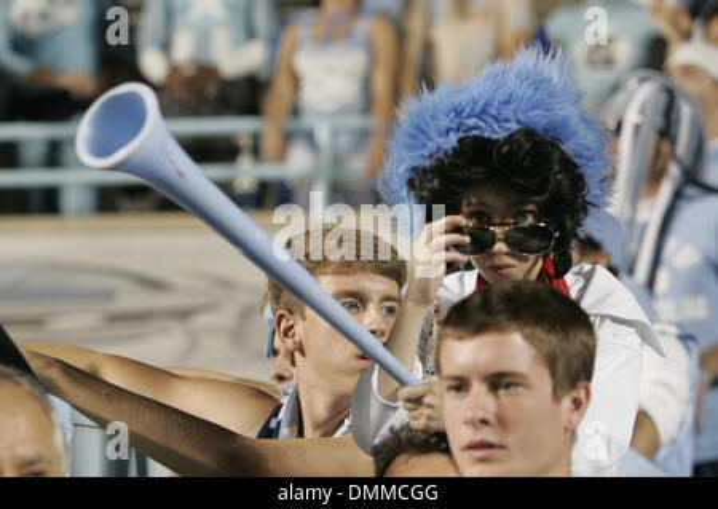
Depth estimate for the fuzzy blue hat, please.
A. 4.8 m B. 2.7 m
B.
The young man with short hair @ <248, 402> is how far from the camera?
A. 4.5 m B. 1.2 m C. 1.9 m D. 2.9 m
D.
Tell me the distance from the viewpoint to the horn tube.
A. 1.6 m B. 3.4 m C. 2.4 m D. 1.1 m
C.
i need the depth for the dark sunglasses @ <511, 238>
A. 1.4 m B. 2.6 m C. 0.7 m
B.
